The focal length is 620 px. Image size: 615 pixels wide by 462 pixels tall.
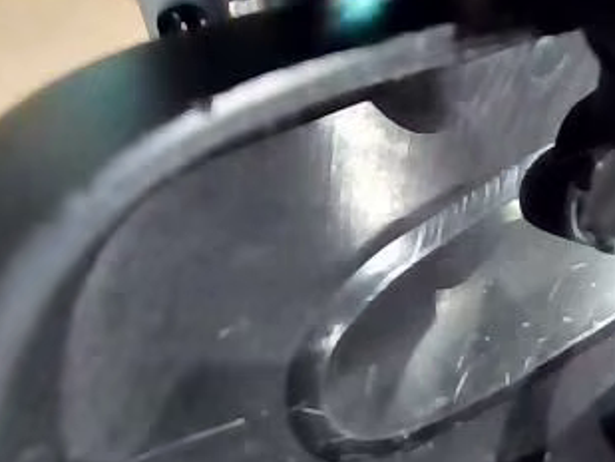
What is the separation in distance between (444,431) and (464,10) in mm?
92

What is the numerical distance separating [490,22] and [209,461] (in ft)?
0.283

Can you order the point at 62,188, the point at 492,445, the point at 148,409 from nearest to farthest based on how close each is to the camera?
the point at 62,188 < the point at 148,409 < the point at 492,445

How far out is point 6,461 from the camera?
3.28 inches

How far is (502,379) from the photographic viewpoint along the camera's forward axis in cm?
14.4

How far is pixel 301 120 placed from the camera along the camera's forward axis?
8.8 cm

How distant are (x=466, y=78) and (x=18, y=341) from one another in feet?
0.264

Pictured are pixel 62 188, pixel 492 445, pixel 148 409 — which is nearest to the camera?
pixel 62 188

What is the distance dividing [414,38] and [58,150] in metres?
0.048

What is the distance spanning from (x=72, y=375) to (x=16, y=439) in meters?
0.010

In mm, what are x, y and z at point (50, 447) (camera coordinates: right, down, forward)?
(-37, 31, 92)

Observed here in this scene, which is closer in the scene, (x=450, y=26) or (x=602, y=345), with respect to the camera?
(x=450, y=26)

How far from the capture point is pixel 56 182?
0.239ft

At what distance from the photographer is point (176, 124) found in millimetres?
75

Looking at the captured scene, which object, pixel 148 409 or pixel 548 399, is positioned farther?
pixel 548 399

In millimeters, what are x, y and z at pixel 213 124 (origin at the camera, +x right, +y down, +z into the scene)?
(-11, -13, 77)

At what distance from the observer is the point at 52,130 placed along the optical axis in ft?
0.254

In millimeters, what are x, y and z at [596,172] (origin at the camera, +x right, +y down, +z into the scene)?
(44, -9, 92)

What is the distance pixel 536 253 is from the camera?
0.136 m

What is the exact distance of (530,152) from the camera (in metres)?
0.125

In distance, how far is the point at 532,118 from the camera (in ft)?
0.396

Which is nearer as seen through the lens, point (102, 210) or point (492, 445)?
point (102, 210)

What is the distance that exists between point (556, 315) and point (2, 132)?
0.124 metres
